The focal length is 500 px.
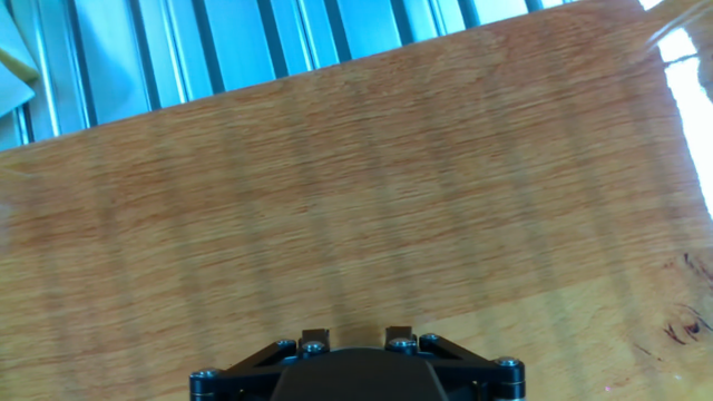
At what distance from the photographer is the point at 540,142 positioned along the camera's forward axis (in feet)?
0.99

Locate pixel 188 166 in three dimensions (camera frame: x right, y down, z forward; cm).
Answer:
(-10.3, -2.5, 30.3)

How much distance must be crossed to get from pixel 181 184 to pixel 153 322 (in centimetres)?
8.2

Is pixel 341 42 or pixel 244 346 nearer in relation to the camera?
pixel 244 346

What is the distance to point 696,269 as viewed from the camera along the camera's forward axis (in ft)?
0.96

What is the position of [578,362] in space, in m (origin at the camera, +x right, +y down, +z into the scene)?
(0.124, 0.088, 0.287)

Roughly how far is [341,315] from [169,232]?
11.3 centimetres

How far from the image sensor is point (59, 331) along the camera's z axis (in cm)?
29.4

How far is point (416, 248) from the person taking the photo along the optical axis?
29.6 centimetres

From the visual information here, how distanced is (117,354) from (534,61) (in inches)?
11.87

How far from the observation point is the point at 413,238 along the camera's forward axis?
29.7cm

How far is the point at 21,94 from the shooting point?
11.69 inches

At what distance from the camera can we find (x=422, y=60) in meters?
0.31

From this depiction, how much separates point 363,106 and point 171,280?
0.505ft

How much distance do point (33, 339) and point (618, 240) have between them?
346mm

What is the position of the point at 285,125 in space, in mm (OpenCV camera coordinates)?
(-46, -50, 305)

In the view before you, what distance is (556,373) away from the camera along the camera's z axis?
0.940 feet

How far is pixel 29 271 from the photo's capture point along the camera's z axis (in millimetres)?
298

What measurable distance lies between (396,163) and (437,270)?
68 millimetres
